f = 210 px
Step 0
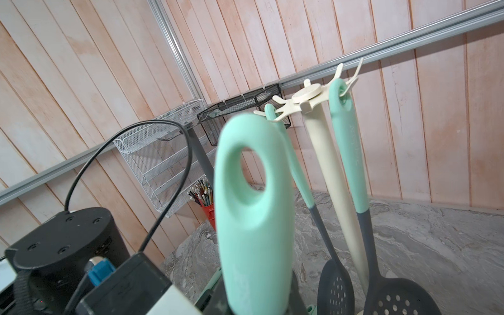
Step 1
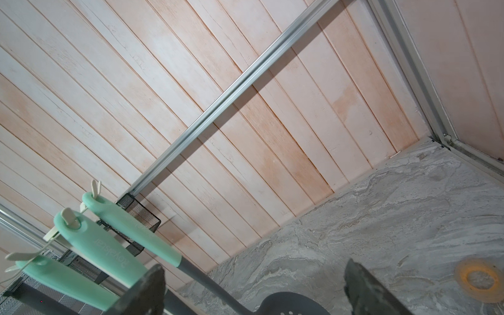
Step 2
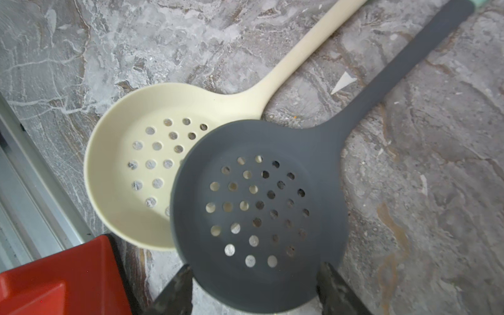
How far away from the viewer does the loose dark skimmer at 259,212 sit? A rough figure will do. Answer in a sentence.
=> The loose dark skimmer at 259,212 appears at a camera distance of 12 centimetres.
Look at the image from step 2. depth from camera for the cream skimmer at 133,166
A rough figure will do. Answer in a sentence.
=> The cream skimmer at 133,166 sits 14 centimetres from the camera.
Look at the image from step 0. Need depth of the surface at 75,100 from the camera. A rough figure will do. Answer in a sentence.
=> Relative to the camera, the surface at 75,100 sits at a depth of 68 centimetres.
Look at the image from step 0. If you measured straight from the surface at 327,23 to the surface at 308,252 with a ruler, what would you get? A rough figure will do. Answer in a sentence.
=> The surface at 327,23 and the surface at 308,252 are 55 centimetres apart.
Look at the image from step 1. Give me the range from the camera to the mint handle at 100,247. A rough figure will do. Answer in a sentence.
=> The mint handle at 100,247 has a depth from the camera of 18 centimetres.
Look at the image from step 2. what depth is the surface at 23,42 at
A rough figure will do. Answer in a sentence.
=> The estimated depth of the surface at 23,42 from the camera is 24 centimetres.
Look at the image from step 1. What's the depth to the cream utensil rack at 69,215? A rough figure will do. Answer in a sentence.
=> Seen from the camera, the cream utensil rack at 69,215 lies at a depth of 17 centimetres.
